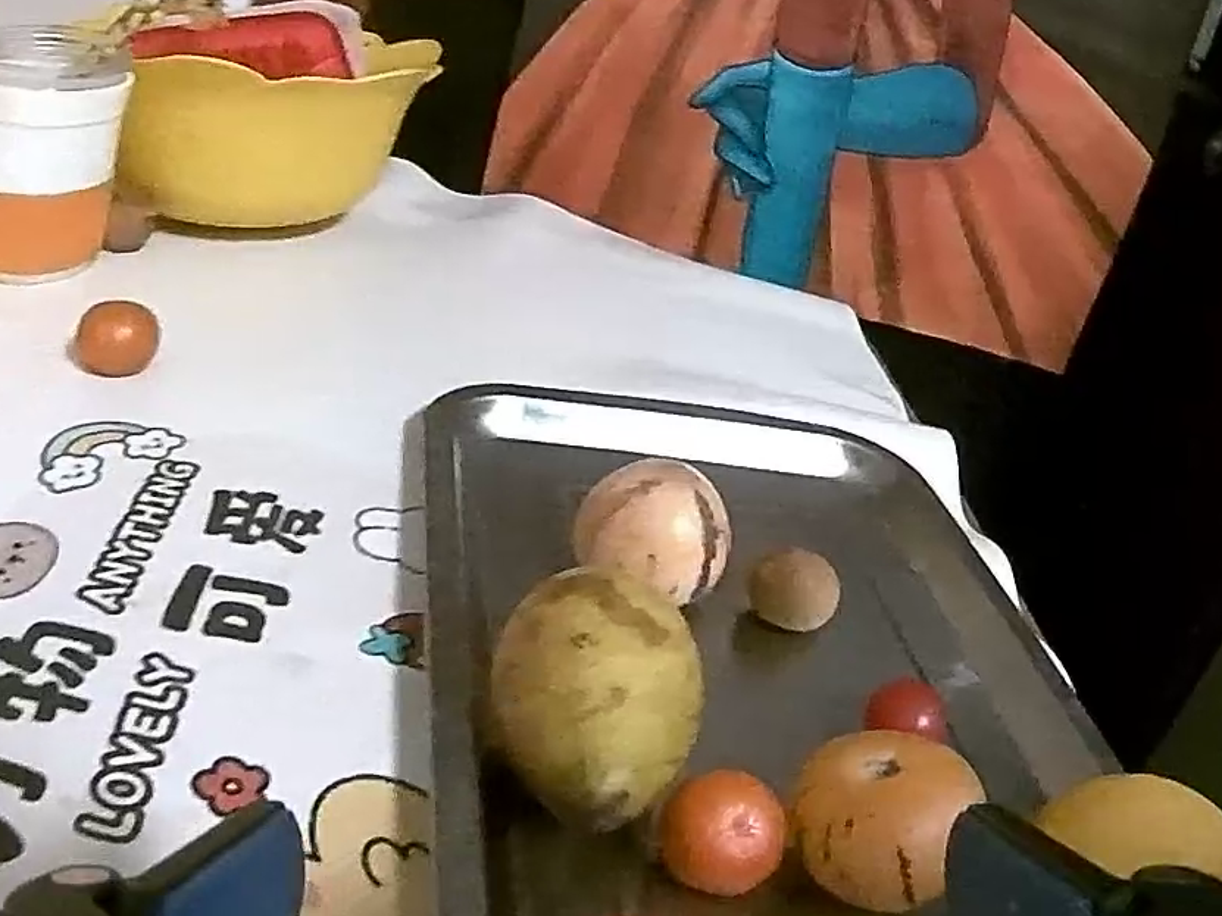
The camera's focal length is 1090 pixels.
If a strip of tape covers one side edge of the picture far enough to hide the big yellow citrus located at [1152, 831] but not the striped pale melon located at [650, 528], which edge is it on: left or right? right
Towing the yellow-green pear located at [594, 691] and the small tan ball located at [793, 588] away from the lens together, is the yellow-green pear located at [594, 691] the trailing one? yes
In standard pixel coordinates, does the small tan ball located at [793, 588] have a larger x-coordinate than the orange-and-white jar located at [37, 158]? yes
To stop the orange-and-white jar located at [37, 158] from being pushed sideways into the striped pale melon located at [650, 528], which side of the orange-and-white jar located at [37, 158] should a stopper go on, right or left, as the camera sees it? right
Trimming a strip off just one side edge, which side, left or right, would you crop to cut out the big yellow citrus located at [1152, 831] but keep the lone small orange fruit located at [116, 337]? right
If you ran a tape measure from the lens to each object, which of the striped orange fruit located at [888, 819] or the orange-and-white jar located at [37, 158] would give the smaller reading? the striped orange fruit
